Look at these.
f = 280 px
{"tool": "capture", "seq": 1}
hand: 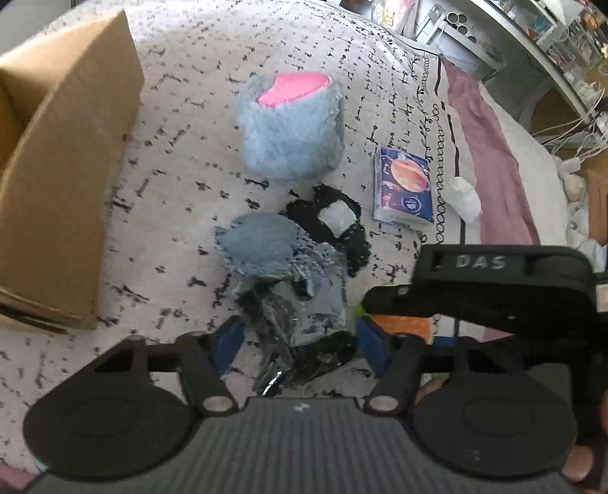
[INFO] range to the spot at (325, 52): 30.3 cm
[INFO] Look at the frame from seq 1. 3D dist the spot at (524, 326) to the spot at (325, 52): 37.0 cm
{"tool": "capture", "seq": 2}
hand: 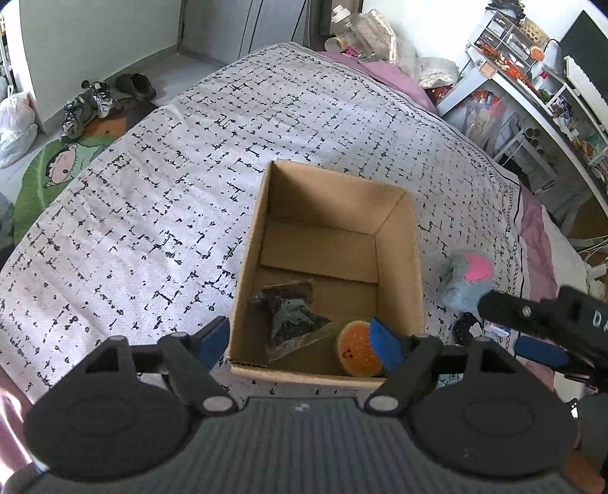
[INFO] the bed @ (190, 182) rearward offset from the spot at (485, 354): 26.5 cm
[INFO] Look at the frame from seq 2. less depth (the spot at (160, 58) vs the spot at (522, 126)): The spot at (522, 126)
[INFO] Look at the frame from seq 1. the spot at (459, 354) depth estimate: 7.8 cm
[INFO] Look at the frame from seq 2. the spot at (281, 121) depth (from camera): 44.1 cm
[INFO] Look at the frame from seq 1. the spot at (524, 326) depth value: 8.6 cm
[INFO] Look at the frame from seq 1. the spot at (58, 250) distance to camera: 9.1 cm
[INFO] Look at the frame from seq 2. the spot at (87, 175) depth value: 28.9 cm
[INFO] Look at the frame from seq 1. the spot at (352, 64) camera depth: 31.3 cm
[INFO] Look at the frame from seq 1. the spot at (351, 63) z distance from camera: 31.3 cm
